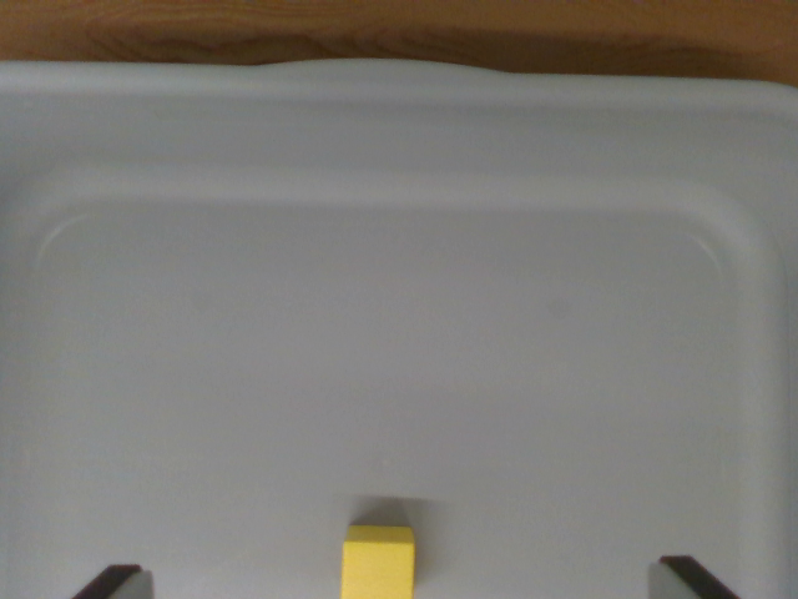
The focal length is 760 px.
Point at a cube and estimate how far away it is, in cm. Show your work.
Pixel: (378, 552)
Edge pixels: (343, 561), (413, 564)
Size in the image = √((413 − 343)² + (564 − 561)²) = 70 px
Actual size ≈ 4.3 cm
Distance from the camera = focal length × actual size ÷ size in the image = 760 × 4.3 ÷ 70 = 46.7 cm
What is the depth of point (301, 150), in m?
0.521
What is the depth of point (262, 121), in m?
0.507
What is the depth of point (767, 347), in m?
0.523
